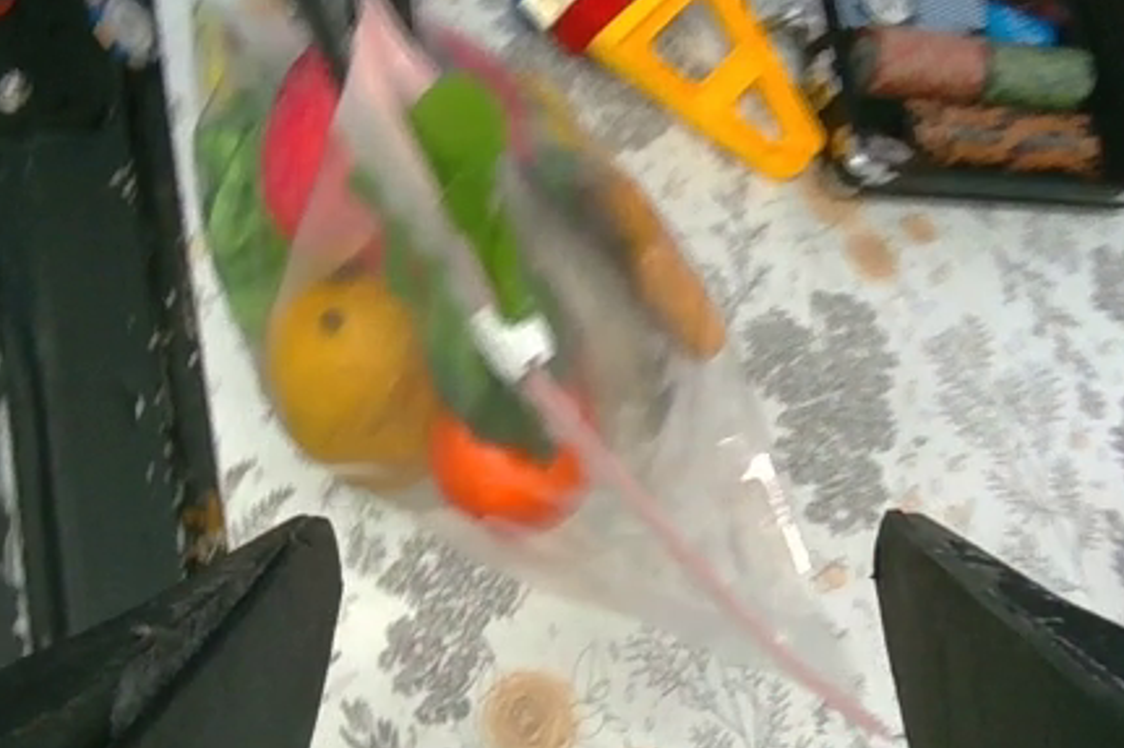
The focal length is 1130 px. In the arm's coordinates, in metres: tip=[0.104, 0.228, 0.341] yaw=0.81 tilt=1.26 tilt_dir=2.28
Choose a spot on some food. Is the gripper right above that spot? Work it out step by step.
Food: at (342, 355)
Where the gripper would land: (375, 736)
Gap right in the image ≈ -0.032 m
Gap up in the image ≈ 0.084 m
Image right, in the arm's axes = (cos(yaw), sin(yaw)) = (cos(0.81), sin(0.81)) = (0.689, 0.724)
Image up, in the arm's axes = (-sin(yaw), cos(yaw)) = (-0.724, 0.689)
Move = gap right · image right + gap up · image up = -0.032 · (0.689, 0.724) + 0.084 · (-0.724, 0.689) = (-0.083, 0.035) m
Goal = tip + move = (0.104, 0.228) + (-0.083, 0.035) = (0.021, 0.263) m
Length of the move = √((-0.083)² + 0.035²) = 0.090 m
Lined up (within 0.02 m)? 0.090 ≥ 0.02, so no
